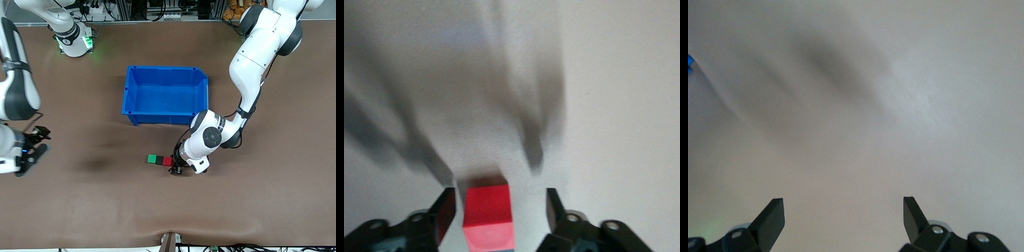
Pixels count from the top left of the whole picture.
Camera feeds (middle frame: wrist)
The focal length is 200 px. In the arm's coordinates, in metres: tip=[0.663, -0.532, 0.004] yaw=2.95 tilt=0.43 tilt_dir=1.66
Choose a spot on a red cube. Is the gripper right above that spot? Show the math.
Red cube: at (487, 216)
Spot straight below the gripper: (500, 205)
Offset right in the image ≈ -0.010 m
Offset up in the image ≈ 0.010 m (as if seen from straight overhead; perspective puts the point's pixel below the landing spot)
Image right, in the arm's axes = (cos(yaw), sin(yaw)) = (cos(2.95), sin(2.95)) = (-0.982, 0.190)
Image up, in the arm's axes = (-sin(yaw), cos(yaw)) = (-0.190, -0.982)
Move = offset right × image right + offset up × image up = -0.010 × (-0.982, 0.190) + 0.010 × (-0.190, -0.982) = (0.008, -0.012) m
New position = tip + move = (0.663, -0.532) + (0.008, -0.012) = (0.671, -0.544) m
Distance to move = √(0.008² + (-0.012)²) = 0.014 m
Lined up (within 0.02 m)? 0.014 < 0.02, so yes
